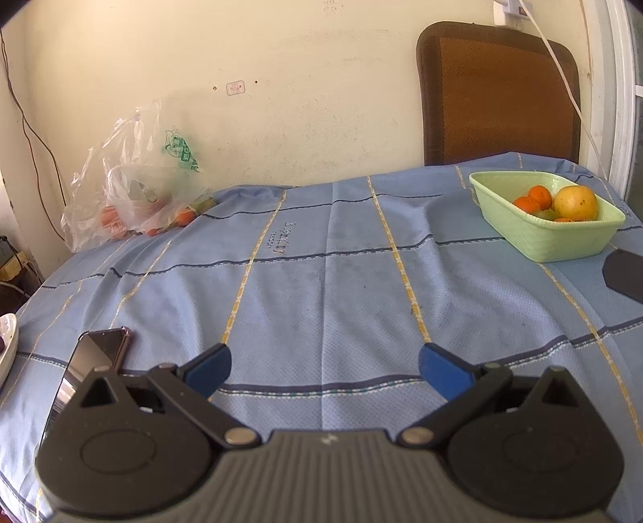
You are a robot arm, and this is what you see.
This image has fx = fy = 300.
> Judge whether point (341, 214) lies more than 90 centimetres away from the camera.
No
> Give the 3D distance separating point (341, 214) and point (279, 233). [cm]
9.0
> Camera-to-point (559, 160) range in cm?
45.4
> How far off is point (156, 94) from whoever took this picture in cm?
42.2
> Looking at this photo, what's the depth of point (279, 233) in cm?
38.2
